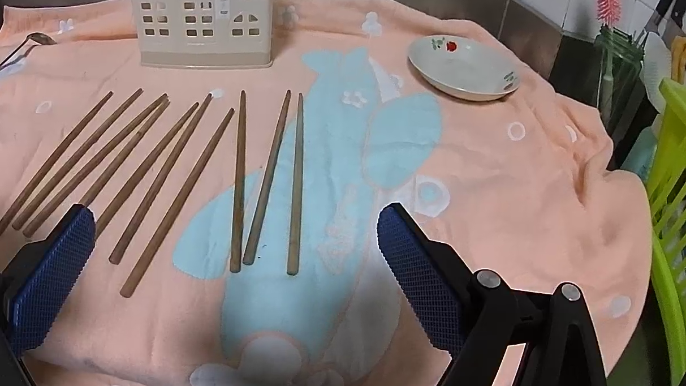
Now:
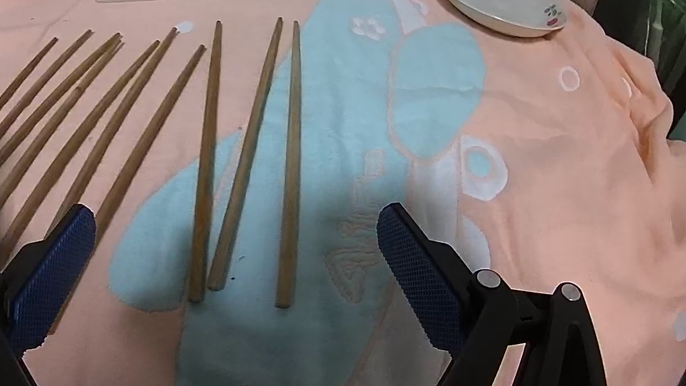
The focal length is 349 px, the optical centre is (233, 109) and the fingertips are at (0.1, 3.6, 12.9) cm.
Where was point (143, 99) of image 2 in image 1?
[191, 145]
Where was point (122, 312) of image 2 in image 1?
[183, 279]
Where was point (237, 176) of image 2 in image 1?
[260, 197]
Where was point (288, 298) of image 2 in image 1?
[295, 269]
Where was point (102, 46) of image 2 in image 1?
[153, 103]
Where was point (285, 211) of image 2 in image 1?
[292, 218]
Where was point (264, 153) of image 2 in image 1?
[277, 183]
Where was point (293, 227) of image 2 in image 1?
[297, 228]
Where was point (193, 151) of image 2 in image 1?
[229, 181]
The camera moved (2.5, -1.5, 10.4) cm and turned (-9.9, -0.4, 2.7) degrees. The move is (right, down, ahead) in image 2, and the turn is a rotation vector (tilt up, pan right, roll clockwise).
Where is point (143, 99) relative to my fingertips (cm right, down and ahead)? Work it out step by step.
Same point in image 1: (191, 145)
Lens distortion: small
Corrected for the turn = (191, 145) rotated by (9.9, 0.4, -2.7) degrees = (194, 86)
Disparity in x = 194 − 143 = 51 px
Pixels from centre = 194 − 233 = -39 px
Depth = (focal length × move right − pixels from centre × move ahead) / disparity = (349 × 2.5 − (-39) × 10.4) / 51 = (872.5 − (-405.6)) / 51 = 1278.1 / 51 = 25.1 cm
Right of the camera = (x − centre x) × depth / focal length = (143 − 233) × 25.1 / 349 = -6.5 cm
Down from the camera = (y − centre y) × depth / focal length = (99 − 109) × 25.1 / 349 = -0.7 cm
Offset = (right, down, depth) − fingertips = (-6.5, -0.7, 25.1) − (0.1, 3.6, 12.9) = (-6.6, -4.3, 12.2) cm
Between the fingers? no
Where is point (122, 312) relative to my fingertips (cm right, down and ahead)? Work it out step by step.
Same point in image 1: (183, 279)
Lens distortion: too large to triangulate
Depth ≈ 14.4 cm
Right of the camera ≈ -5.4 cm
Down from the camera ≈ 9.9 cm
Offset = (right, down, depth) − fingertips = (-5.4, 9.9, 14.4) − (0.1, 3.6, 12.9) = (-5.5, 6.3, 1.5) cm
Between the fingers? no
